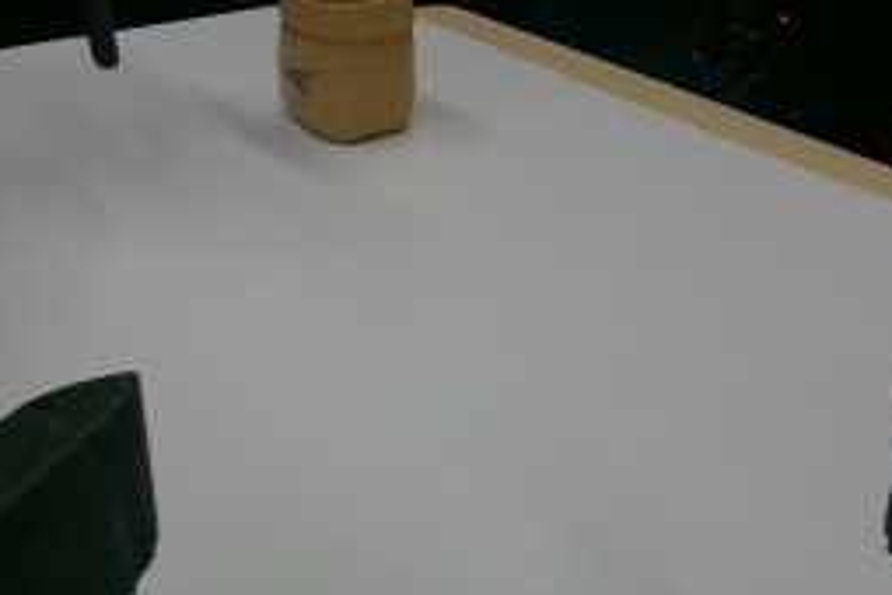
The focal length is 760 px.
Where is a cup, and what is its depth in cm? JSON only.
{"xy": [348, 54], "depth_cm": 40.0}
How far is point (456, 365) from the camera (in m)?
0.285
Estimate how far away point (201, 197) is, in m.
0.378
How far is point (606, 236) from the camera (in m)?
0.365
